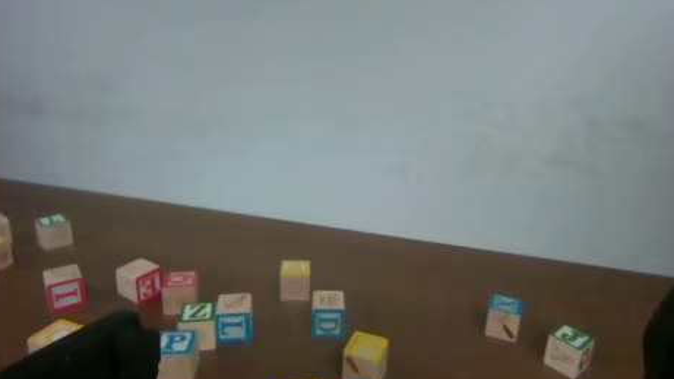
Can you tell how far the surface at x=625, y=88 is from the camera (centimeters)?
52.7 cm

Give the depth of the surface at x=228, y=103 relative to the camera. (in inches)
26.4 in

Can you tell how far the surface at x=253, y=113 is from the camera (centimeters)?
66.6 cm

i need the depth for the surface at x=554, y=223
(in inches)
23.8 in

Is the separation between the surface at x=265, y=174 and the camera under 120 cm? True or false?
True

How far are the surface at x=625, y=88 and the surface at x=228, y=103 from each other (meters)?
0.511 m

